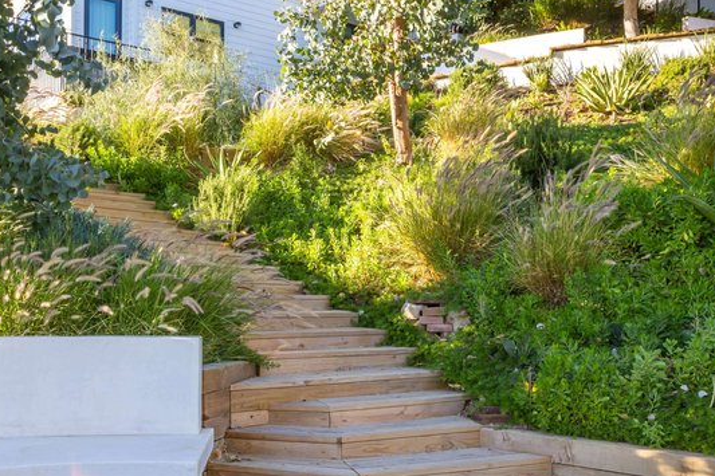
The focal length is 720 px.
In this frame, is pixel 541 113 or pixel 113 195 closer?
pixel 113 195

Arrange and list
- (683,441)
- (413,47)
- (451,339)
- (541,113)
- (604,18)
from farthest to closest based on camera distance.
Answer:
1. (604,18)
2. (541,113)
3. (413,47)
4. (451,339)
5. (683,441)

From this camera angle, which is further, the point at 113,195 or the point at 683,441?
the point at 113,195

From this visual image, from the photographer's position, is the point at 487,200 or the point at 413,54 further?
the point at 413,54

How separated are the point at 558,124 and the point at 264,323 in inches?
179

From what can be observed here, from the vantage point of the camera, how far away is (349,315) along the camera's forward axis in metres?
6.37

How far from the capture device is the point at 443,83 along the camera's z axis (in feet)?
42.9

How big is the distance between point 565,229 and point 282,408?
2463mm

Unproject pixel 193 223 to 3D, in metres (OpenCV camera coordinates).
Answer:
(-1.77, -0.14, 7.56)

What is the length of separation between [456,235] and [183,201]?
132 inches

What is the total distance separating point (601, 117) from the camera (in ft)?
31.7

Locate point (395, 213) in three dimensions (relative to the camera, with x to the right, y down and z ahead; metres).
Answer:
(0.31, -0.20, 6.86)

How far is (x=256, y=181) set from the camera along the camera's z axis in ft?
26.3

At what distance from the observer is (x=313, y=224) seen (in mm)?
7635

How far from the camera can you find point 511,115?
30.7 ft

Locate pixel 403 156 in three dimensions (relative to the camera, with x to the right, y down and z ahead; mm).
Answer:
(479, -917, 8528)

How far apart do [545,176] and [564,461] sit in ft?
11.4

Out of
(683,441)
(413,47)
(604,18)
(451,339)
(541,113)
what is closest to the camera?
(683,441)

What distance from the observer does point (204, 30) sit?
1422 centimetres

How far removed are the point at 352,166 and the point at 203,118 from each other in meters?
2.06

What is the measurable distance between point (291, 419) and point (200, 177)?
15.8 feet

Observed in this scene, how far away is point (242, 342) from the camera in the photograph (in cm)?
495

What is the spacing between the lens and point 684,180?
19.1 feet
